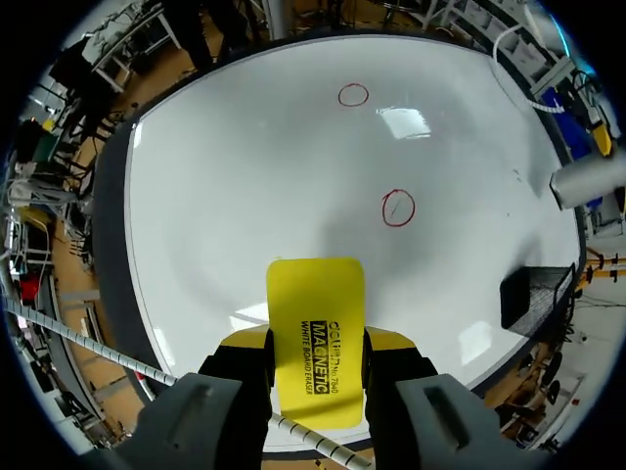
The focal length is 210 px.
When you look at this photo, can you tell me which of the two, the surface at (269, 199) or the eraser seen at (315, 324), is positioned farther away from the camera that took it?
the surface at (269, 199)

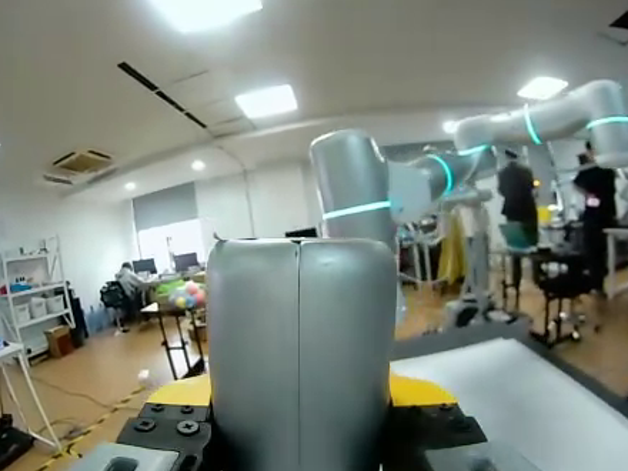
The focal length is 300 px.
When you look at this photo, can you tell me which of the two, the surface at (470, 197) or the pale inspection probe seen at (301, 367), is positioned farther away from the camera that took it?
the surface at (470, 197)

